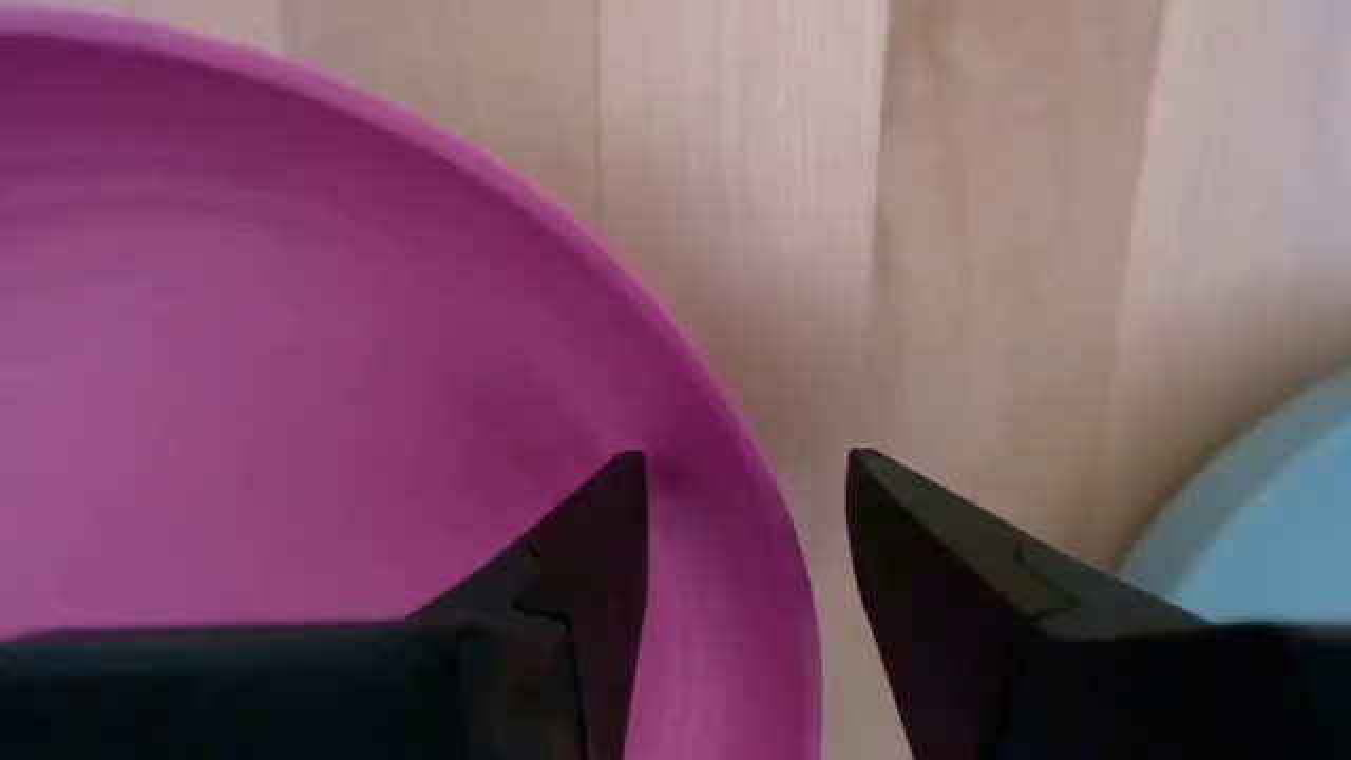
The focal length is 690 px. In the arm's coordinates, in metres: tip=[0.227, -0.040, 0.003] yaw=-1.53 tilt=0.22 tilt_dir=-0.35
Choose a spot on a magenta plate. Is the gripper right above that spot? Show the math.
Magenta plate: at (298, 359)
Where the gripper would land: (735, 484)
Error right in the picture ~ -0.071 m
Error up in the picture ~ 0.022 m
Picture right, in the arm's axes = (cos(yaw), sin(yaw)) = (cos(-1.53), sin(-1.53)) = (0.041, -0.999)
Picture up, in the arm's axes = (-sin(yaw), cos(yaw)) = (0.999, 0.041)
Move = error right * picture right + error up * picture up = -0.071 * (0.041, -0.999) + 0.022 * (0.999, 0.041) = (0.019, 0.072) m
Target = tip + move = (0.227, -0.040) + (0.019, 0.072) = (0.246, 0.032) m
Length of the move = sqrt(0.019**2 + 0.072**2) = 0.074 m
Lined up (within 0.02 m)? 0.074 >= 0.02, so no
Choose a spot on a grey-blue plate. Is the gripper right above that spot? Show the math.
Grey-blue plate: at (1267, 530)
Where the gripper would land: (735, 484)
Error right in the picture ~ 0.099 m
Error up in the picture ~ -0.011 m
Picture right, in the arm's axes = (cos(yaw), sin(yaw)) = (cos(-1.53), sin(-1.53)) = (0.041, -0.999)
Picture up, in the arm's axes = (-sin(yaw), cos(yaw)) = (0.999, 0.041)
Move = error right * picture right + error up * picture up = 0.099 * (0.041, -0.999) + (-0.011) * (0.999, 0.041) = (-0.007, -0.099) m
Target = tip + move = (0.227, -0.040) + (-0.007, -0.099) = (0.220, -0.139) m
Length of the move = sqrt((-0.007)**2 + (-0.099)**2) = 0.099 m
Lined up (within 0.02 m)? 0.099 >= 0.02, so no
